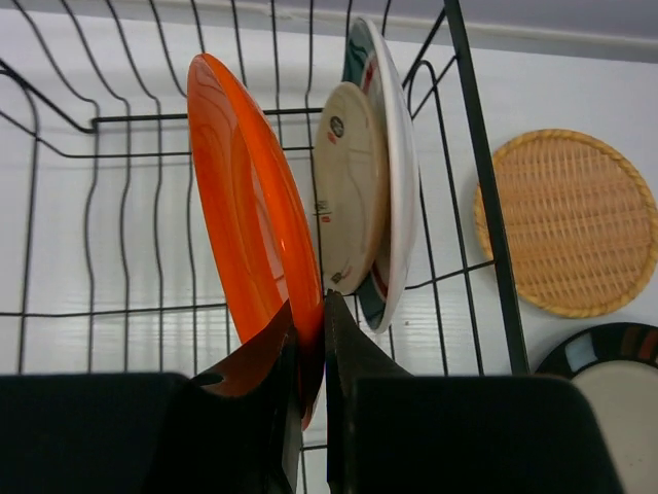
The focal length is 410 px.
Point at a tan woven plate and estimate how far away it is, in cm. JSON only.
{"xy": [579, 208], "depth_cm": 37.7}
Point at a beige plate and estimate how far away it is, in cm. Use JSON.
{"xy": [343, 138], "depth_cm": 28.9}
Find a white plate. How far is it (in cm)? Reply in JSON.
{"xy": [368, 67], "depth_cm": 23.4}
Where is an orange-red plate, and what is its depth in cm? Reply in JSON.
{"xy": [257, 226], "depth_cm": 19.2}
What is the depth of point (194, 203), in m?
0.36
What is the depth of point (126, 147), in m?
0.37
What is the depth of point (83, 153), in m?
0.36
